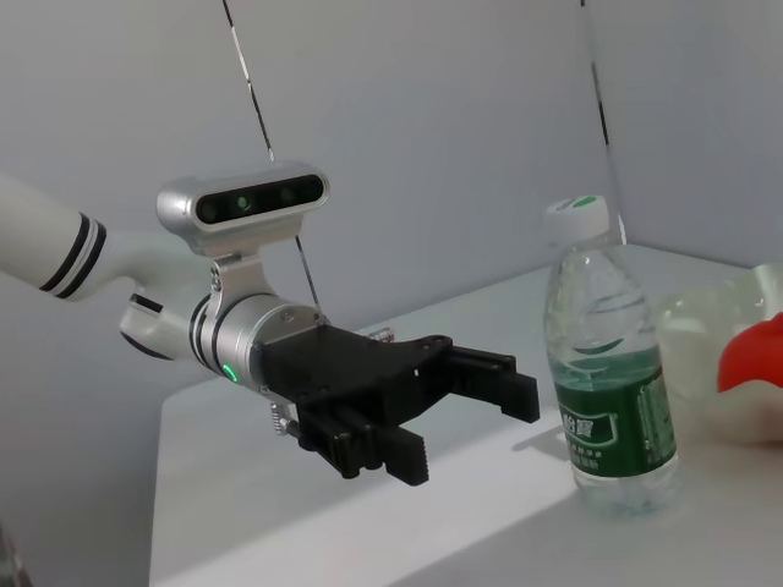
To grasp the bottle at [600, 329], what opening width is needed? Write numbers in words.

Six centimetres.

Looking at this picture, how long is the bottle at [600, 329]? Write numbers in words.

Eighteen centimetres.

